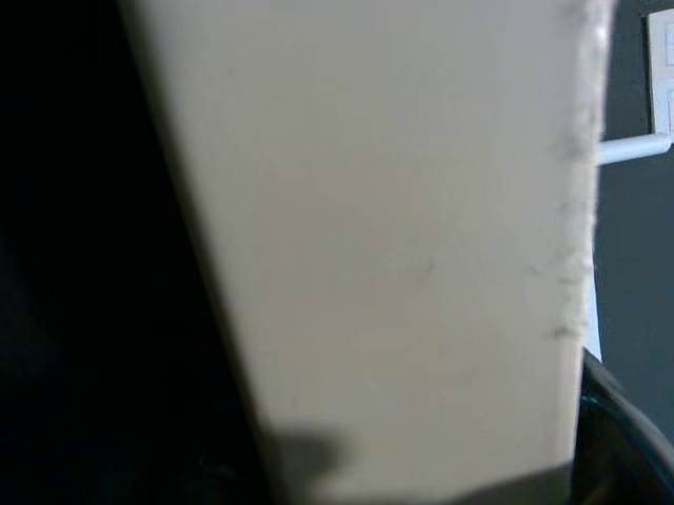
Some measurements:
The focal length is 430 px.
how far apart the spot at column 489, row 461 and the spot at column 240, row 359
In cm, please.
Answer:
3.9 centimetres
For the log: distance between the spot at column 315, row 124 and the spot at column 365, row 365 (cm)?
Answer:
3.2 centimetres
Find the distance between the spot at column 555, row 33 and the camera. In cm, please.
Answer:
4.8 centimetres
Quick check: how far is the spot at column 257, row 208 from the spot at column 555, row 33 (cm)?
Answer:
3.9 centimetres
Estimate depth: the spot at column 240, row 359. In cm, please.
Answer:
5.7 centimetres
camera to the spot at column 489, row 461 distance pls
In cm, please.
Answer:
6.1 centimetres
